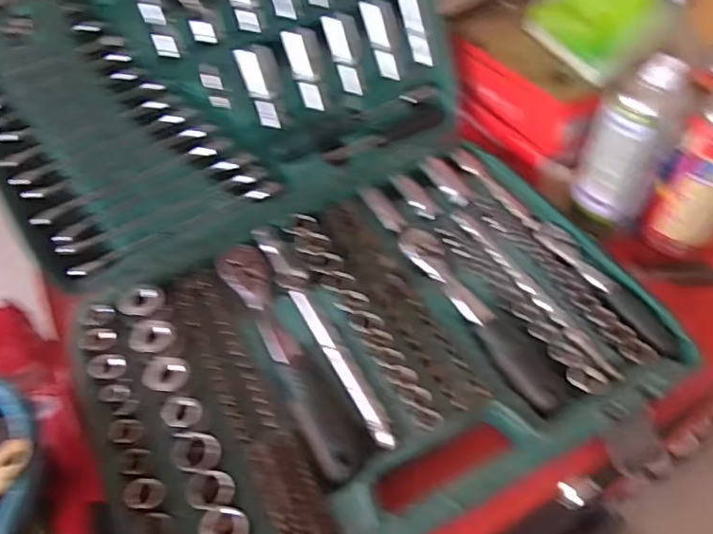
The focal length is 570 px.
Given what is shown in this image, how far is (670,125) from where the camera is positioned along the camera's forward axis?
0.489 m

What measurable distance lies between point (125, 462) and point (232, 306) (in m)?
0.160

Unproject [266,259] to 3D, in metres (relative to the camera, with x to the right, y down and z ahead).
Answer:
(-0.089, -0.008, 0.550)

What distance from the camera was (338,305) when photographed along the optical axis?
512mm

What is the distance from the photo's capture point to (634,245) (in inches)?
23.19

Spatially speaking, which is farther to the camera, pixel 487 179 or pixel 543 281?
pixel 487 179

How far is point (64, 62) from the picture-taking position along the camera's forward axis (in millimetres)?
475

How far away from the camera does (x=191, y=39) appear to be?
51.4cm

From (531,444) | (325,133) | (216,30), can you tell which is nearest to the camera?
(531,444)

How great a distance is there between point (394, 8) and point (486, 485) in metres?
0.460

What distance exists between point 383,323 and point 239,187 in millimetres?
206

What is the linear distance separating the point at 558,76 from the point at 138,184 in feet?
1.428

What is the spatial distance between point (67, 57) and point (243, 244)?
0.745 feet

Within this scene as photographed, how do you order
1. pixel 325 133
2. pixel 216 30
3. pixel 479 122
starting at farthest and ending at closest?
pixel 479 122
pixel 325 133
pixel 216 30

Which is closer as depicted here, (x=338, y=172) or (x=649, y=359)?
(x=649, y=359)

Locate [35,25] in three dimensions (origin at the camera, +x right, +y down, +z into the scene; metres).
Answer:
(-0.272, -0.205, 0.457)

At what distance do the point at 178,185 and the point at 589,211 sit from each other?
1.330ft

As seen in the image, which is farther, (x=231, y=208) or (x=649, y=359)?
(x=231, y=208)

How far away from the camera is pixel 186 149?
541 millimetres

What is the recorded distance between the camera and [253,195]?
0.569 m

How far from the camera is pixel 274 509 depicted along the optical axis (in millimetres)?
408

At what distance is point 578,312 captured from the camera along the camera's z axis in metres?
0.498

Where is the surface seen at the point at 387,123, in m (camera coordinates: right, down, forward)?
(0.031, -0.156, 0.619)
